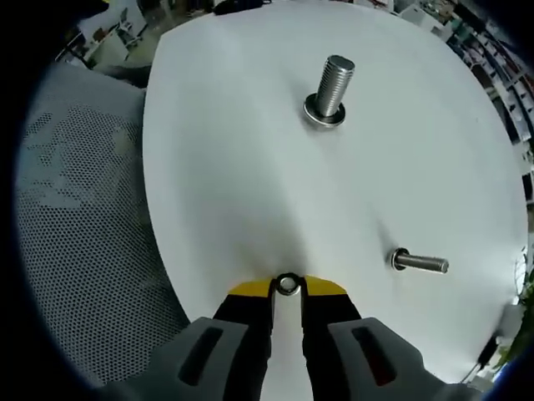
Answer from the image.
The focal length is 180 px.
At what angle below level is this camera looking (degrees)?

80

